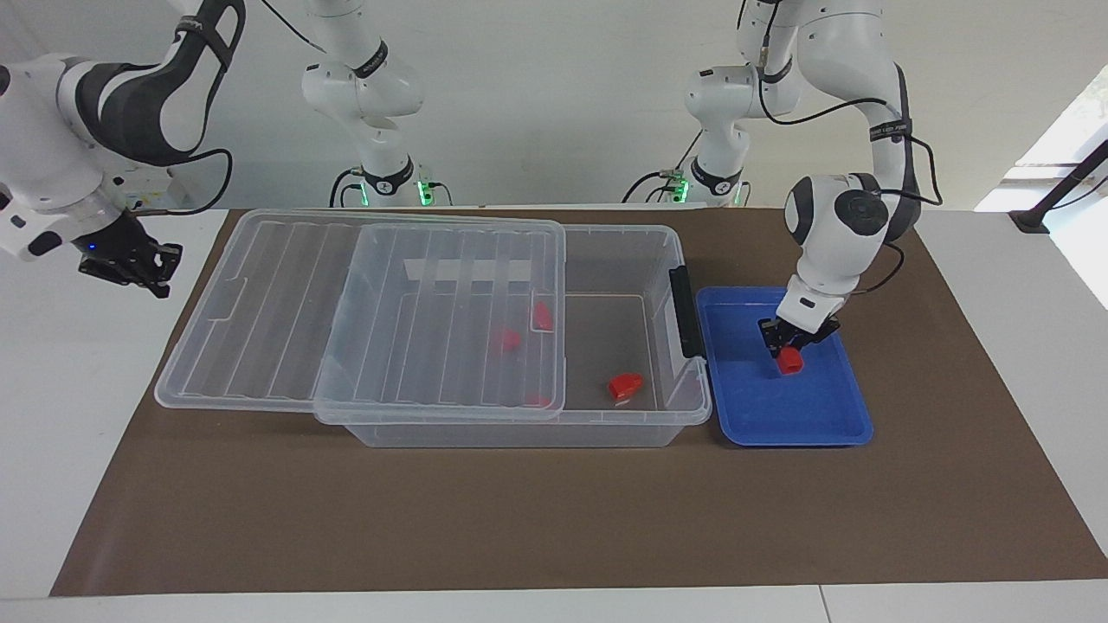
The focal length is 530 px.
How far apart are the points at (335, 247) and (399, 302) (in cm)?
17.1
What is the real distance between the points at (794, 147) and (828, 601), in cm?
158.2
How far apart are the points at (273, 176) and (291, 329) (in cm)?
134.2
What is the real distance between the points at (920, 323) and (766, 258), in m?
0.324
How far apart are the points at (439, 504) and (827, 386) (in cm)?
72.4
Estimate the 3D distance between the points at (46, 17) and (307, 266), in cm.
131.6
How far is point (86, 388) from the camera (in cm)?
95.3
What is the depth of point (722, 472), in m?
0.894
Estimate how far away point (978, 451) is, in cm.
92.7
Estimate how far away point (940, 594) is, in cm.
79.1
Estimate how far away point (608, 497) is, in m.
0.864
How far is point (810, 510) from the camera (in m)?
0.856
